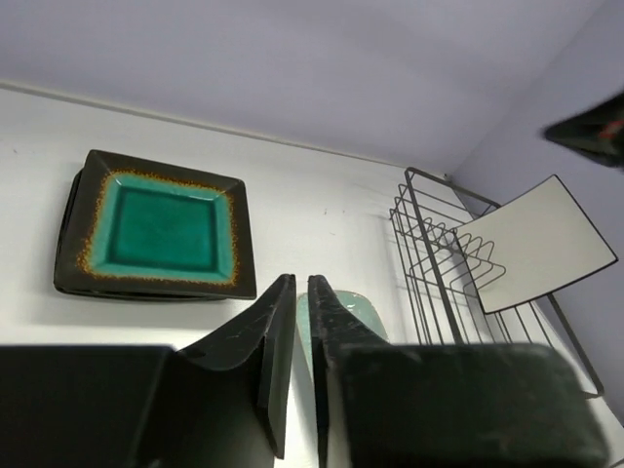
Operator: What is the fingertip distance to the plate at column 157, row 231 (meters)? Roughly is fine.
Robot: 0.36 m
